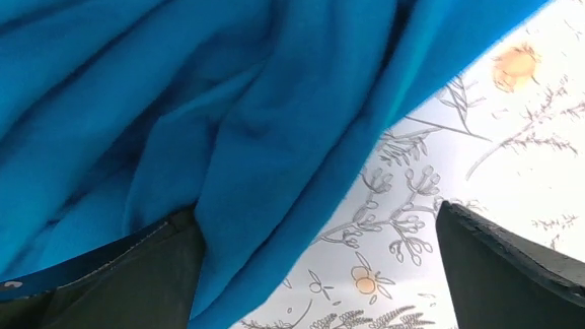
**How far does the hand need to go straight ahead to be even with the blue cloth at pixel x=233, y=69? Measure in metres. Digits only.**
0.051

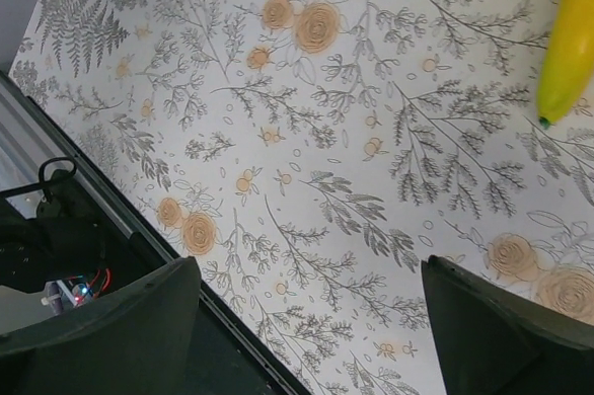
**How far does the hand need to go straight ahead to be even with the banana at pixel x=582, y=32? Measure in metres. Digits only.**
0.100

